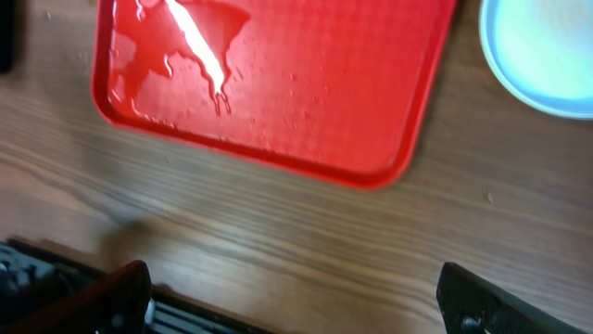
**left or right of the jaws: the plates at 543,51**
right

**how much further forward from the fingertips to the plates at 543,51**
roughly 229 millimeters

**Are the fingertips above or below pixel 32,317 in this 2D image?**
above

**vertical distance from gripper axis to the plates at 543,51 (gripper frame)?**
up 53 millimeters

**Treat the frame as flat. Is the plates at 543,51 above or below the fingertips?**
above

